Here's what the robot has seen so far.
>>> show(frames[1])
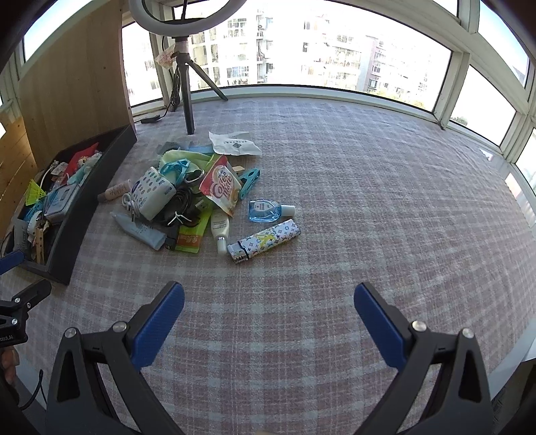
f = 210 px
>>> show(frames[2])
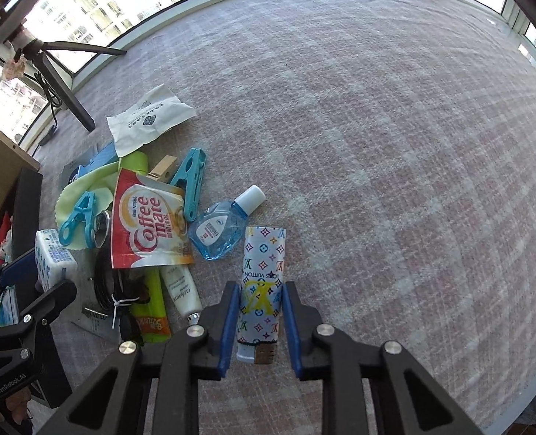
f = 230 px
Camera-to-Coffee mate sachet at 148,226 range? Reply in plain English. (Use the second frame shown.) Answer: Roughly 13.1 cm from the viewpoint.
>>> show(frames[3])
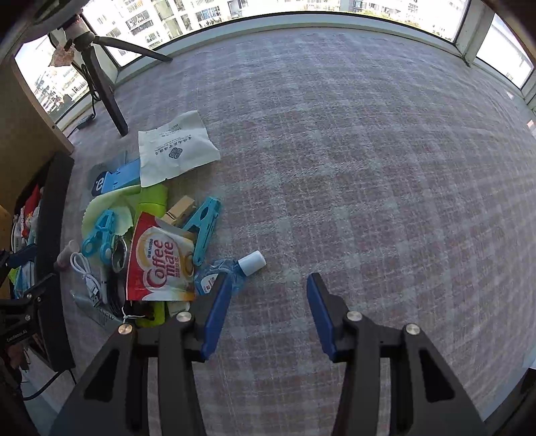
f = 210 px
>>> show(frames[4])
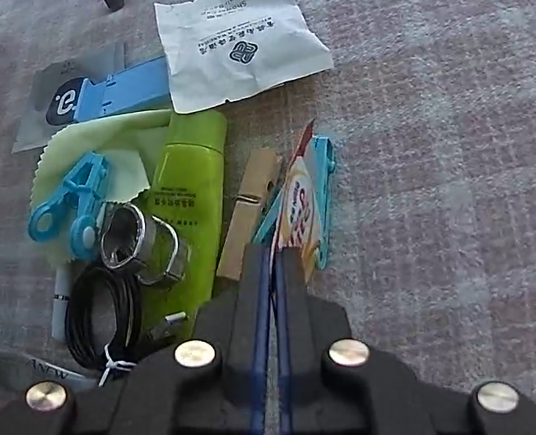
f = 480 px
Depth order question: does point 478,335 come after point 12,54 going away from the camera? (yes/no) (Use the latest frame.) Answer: No.
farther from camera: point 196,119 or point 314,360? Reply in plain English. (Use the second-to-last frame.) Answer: My answer is point 196,119.
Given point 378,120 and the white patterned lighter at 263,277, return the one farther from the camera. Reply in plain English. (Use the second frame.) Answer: Point 378,120 is the more distant one.
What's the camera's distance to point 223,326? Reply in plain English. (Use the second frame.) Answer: Looks like 7.8 cm.
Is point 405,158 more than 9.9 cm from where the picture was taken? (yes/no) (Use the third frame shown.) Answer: Yes.
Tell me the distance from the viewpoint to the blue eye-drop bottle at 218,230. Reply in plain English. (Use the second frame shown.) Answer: Roughly 13.6 cm.
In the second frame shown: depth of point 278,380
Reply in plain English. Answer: Around 12.3 cm.
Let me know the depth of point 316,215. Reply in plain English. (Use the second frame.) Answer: Around 14.5 cm.
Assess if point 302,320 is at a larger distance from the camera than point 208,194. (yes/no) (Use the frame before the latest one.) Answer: No.
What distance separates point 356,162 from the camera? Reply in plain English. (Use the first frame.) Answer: Approximately 31.8 cm.
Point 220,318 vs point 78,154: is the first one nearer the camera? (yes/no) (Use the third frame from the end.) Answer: Yes.
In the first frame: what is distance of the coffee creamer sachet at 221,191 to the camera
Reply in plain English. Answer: 24.2 cm, roughly.
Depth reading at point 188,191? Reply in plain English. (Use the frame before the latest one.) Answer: It's 17.9 cm away.
